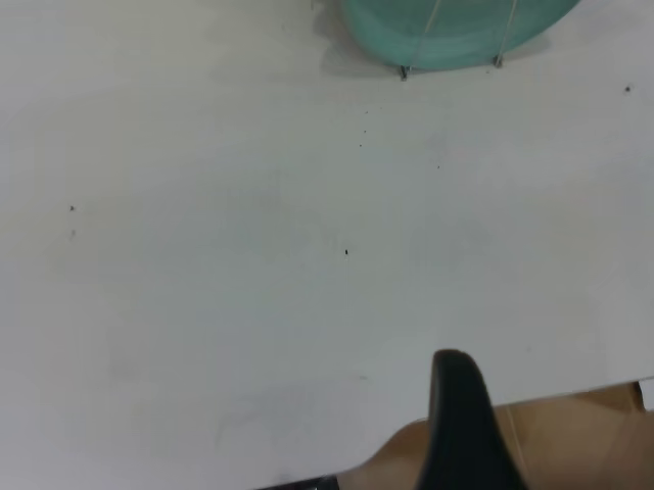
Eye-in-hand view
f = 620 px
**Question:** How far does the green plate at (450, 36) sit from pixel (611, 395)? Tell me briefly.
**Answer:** ~30.9 centimeters

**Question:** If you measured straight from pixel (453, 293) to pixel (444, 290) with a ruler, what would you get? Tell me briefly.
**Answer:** approx 0.7 centimeters

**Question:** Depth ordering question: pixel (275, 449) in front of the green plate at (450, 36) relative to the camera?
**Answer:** yep

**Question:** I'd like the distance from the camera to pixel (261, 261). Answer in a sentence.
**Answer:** It's roughly 47.9 centimeters from the lens.

